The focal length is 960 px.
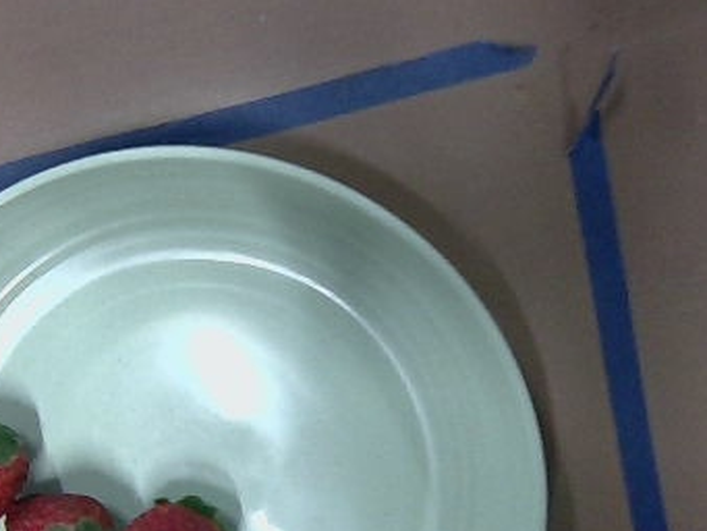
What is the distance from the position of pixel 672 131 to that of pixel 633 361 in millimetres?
65

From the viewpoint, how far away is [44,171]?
27.7 cm

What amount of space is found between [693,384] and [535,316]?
50mm

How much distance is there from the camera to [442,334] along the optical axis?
26.5 centimetres

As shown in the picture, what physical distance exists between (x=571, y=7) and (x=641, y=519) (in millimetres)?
148

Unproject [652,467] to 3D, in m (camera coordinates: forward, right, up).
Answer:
(0.280, 0.087, -0.059)

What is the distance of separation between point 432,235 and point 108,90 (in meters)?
0.10

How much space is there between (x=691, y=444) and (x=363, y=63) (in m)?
0.14

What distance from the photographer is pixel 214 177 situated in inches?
10.03

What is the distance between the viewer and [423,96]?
269mm

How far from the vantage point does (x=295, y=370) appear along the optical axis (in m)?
0.28

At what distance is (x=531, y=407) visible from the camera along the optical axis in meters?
0.26

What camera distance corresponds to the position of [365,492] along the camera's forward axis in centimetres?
28.1

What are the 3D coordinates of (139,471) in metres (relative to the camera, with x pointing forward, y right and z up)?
(0.284, -0.064, -0.062)

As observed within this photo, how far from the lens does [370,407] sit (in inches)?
10.89

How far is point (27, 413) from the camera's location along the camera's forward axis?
28.2 centimetres

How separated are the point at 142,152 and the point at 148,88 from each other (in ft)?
0.10

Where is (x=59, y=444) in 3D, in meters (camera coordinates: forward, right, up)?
(0.283, -0.088, -0.053)
